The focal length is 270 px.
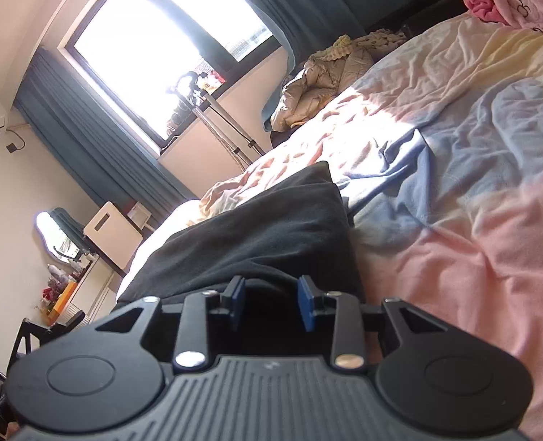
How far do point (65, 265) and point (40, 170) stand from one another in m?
0.879

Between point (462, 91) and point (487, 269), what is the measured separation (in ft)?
1.077

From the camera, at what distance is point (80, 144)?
5.639ft

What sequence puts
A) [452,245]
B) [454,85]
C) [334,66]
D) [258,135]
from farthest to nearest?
[258,135]
[334,66]
[454,85]
[452,245]

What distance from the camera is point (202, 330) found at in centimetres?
6.8

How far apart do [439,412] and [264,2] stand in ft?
5.981

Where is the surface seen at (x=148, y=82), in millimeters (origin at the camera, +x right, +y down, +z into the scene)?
(-962, -1078, 1761)

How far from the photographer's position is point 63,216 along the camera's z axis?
158.4cm

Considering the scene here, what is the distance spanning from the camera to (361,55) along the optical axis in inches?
41.47

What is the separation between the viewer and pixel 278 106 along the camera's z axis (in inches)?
51.57

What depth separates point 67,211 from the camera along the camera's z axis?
167.5 cm

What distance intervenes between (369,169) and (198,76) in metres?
1.207

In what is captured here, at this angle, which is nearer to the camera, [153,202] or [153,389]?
[153,389]

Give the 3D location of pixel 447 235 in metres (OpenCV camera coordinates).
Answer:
(0.152, 0.013, 0.197)

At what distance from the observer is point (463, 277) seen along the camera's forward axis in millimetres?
166

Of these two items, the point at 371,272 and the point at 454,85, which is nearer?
the point at 371,272

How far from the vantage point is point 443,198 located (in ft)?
0.739
